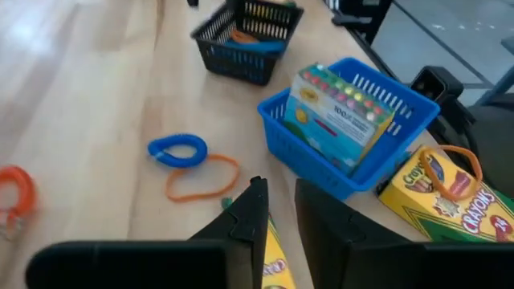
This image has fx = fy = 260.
Query: Pushing the blue slotted plastic basket located at (416, 108) from its right side in the image, would it travel toward the edge or the middle of the photo?
Result: the middle
Query: From the viewpoint of someone looking back toward the camera, is the blue slotted plastic basket located at (416, 108) on their left or right?
Result: left
Query: With col = int(2 * x / width), which index would the box located at (336, 117) get, column 1 or column 0?
Result: column 1
